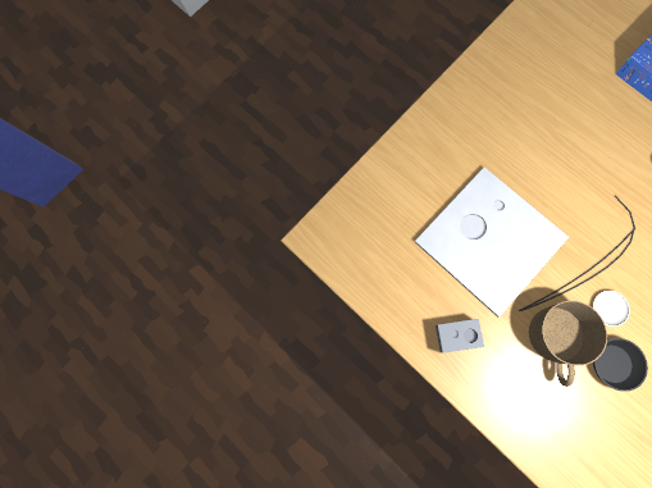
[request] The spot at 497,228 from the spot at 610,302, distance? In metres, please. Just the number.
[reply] 0.228
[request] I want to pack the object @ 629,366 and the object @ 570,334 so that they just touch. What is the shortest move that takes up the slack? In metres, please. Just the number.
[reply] 0.012
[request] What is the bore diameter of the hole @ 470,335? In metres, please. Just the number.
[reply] 0.023
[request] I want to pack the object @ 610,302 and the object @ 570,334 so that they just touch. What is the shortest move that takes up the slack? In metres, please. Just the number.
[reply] 0.026
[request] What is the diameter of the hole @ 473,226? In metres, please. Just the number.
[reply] 0.048
